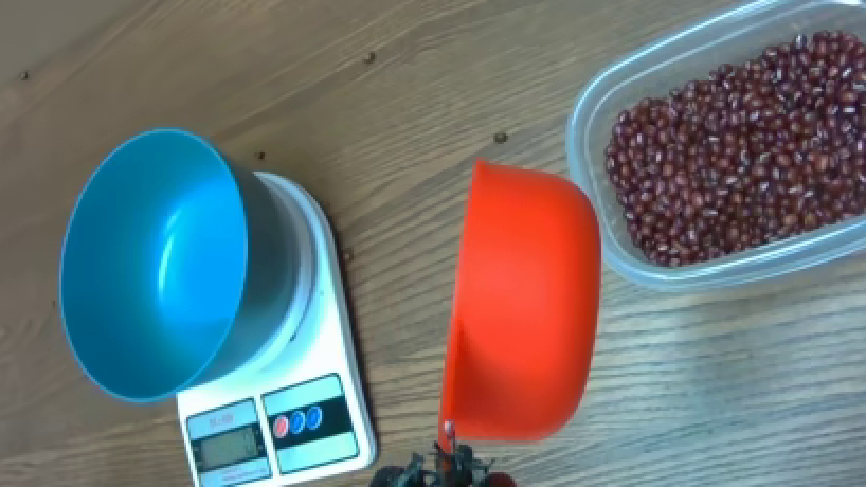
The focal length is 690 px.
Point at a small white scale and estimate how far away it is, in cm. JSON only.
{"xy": [276, 430], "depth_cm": 45.9}
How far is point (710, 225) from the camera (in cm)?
33.1
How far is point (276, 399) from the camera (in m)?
0.460
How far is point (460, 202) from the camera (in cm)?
44.1
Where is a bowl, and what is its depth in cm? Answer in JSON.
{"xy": [841, 3], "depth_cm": 29.8}
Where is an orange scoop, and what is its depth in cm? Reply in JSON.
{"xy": [511, 341], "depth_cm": 10.9}
